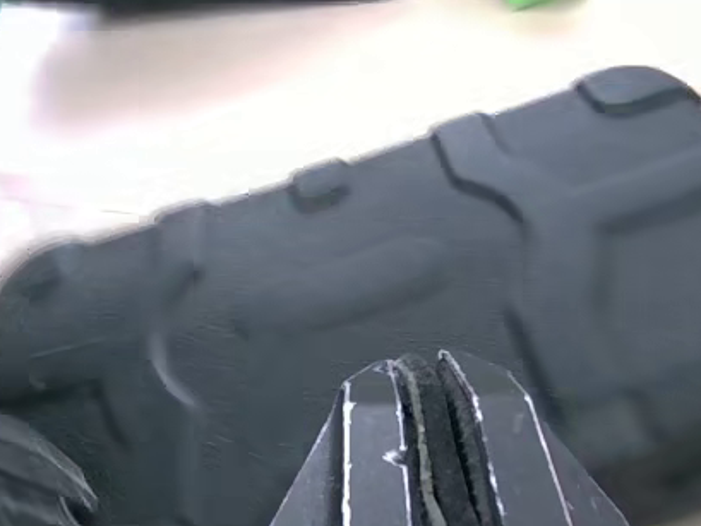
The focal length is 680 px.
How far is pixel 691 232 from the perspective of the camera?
0.475 ft

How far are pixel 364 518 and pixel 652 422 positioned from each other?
8.2 centimetres

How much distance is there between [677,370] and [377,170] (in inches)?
3.72

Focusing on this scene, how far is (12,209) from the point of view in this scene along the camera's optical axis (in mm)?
343

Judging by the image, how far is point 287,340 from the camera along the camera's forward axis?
154mm

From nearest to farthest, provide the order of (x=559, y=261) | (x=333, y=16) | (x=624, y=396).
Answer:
(x=624, y=396), (x=559, y=261), (x=333, y=16)

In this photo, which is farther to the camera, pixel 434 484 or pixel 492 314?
pixel 492 314

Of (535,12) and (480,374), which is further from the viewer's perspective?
(535,12)

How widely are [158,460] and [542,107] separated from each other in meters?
0.134

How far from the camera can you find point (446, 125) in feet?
0.628

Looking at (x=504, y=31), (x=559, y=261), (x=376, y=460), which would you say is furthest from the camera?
(x=504, y=31)

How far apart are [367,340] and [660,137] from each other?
0.088 m

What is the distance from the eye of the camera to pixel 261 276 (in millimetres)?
171

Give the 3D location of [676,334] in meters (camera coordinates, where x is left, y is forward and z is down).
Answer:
(-0.063, 0.129, 0.014)

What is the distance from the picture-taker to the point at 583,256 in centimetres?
14.5

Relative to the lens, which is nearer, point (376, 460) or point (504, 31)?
point (376, 460)

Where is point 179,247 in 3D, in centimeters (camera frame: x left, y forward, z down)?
(4.8, 19.0, -0.4)

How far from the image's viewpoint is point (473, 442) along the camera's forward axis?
68mm

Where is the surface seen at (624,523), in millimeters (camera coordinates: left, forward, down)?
(-25, 60, 24)

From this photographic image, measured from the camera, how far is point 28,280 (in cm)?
20.6

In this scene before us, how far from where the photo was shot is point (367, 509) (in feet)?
0.194

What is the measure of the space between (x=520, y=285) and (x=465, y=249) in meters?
0.018

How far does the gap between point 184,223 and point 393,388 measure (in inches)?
5.29
